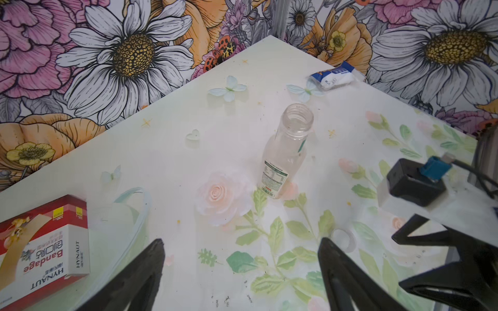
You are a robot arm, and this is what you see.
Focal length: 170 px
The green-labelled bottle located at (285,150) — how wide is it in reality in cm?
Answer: Approximately 5.8 cm.
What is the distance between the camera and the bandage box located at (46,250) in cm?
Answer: Approximately 27.3 cm.
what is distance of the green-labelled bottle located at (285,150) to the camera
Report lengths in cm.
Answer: Approximately 24.7 cm.
